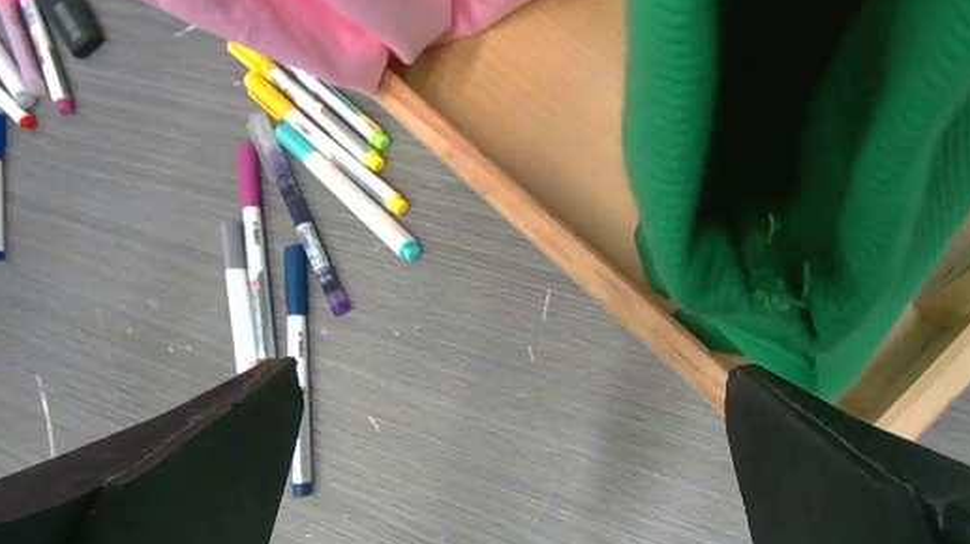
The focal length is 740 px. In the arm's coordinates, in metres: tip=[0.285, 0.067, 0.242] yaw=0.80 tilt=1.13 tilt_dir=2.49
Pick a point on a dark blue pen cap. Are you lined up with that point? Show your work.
Dark blue pen cap: pixel (295, 257)
Going straight down, the gripper lands at: (633, 434)
Gap right in the picture ≈ -0.187 m
Gap up in the picture ≈ 0.102 m
Picture right, in the arm's axes = (cos(yaw), sin(yaw)) = (cos(0.80), sin(0.80)) = (0.697, 0.717)
Picture up, in the arm's axes = (-sin(yaw), cos(yaw)) = (-0.717, 0.697)
Move = gap right * picture right + gap up * picture up = -0.187 * (0.697, 0.717) + 0.102 * (-0.717, 0.697) = (-0.203, -0.063) m
Target = tip + move = (0.285, 0.067) + (-0.203, -0.063) = (0.082, 0.004) m
Length of the move = sqrt((-0.203)^2 + (-0.063)^2) = 0.213 m
Lined up (within 0.02 m)? 0.213 >= 0.02, so no
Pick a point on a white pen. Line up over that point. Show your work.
White pen: pixel (233, 233)
Going straight down, the gripper lands at: (633, 434)
Gap right in the picture ≈ -0.232 m
Gap up in the picture ≈ 0.122 m
Picture right, in the arm's axes = (cos(yaw), sin(yaw)) = (cos(0.80), sin(0.80)) = (0.697, 0.717)
Picture up, in the arm's axes = (-sin(yaw), cos(yaw)) = (-0.717, 0.697)
Move = gap right * picture right + gap up * picture up = -0.232 * (0.697, 0.717) + 0.122 * (-0.717, 0.697) = (-0.249, -0.081) m
Target = tip + move = (0.285, 0.067) + (-0.249, -0.081) = (0.036, -0.014) m
Length of the move = sqrt((-0.249)^2 + (-0.081)^2) = 0.262 m
Lined up before moving (within 0.02 m)? 0.262 >= 0.02, so no
